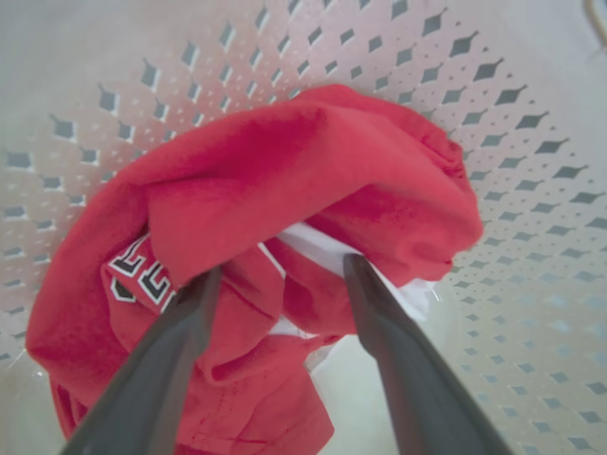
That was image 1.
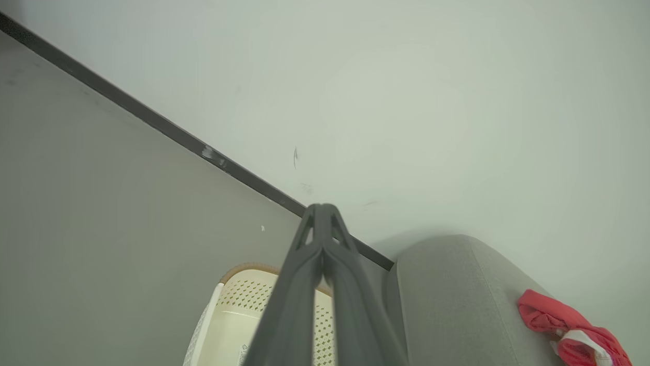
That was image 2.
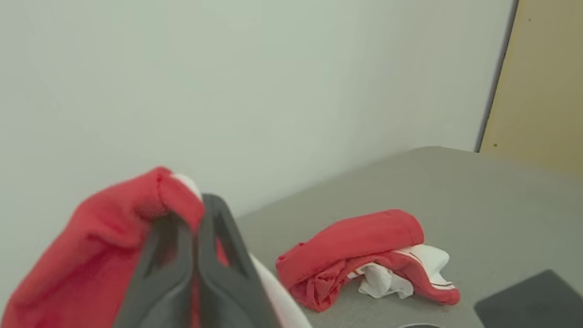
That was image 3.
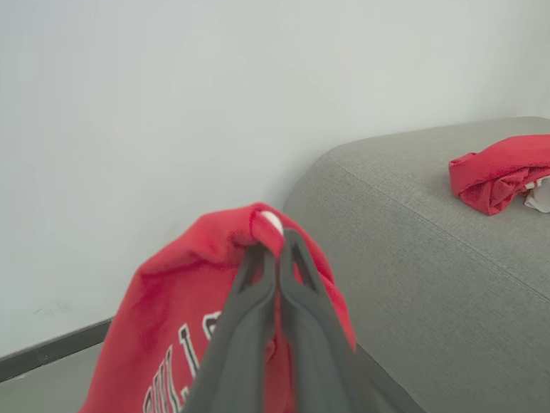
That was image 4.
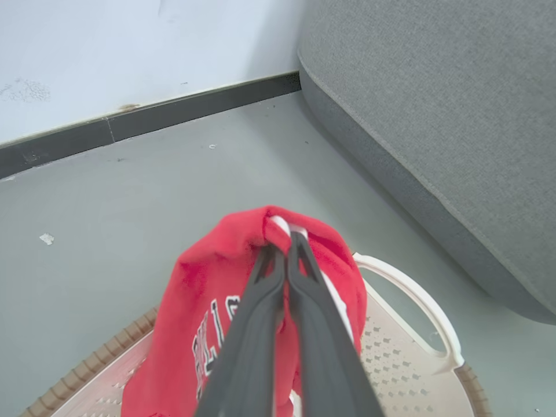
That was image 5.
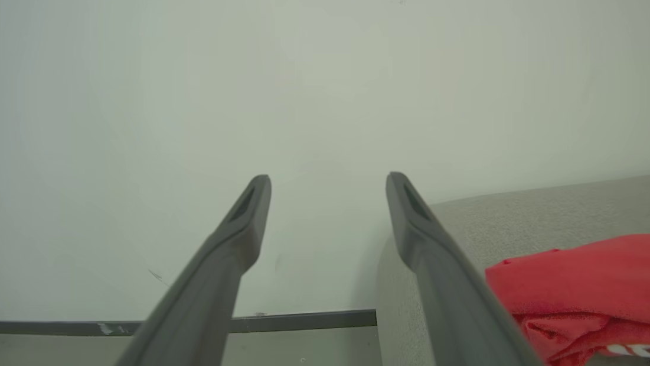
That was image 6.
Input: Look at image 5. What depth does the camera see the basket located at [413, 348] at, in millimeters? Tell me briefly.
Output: Somewhere near 215 mm.
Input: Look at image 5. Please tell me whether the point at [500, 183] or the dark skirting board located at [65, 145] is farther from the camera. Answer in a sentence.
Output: The farther one is the dark skirting board located at [65, 145].
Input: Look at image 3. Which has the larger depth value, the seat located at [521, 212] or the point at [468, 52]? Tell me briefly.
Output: The point at [468, 52].
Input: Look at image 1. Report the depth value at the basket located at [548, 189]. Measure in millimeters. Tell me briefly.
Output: Estimated at 105 mm.
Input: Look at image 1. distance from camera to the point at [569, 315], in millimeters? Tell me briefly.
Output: 122 mm.
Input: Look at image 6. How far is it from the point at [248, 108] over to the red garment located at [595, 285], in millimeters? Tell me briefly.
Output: About 383 mm apart.
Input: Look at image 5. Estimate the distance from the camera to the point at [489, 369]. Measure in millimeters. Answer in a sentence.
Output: The depth is 368 mm.
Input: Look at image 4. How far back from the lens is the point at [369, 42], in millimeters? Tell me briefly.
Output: 525 mm, roughly.
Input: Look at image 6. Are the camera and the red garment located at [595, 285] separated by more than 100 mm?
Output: Yes.
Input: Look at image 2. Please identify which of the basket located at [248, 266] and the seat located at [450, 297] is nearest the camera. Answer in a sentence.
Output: The basket is the nearer one.
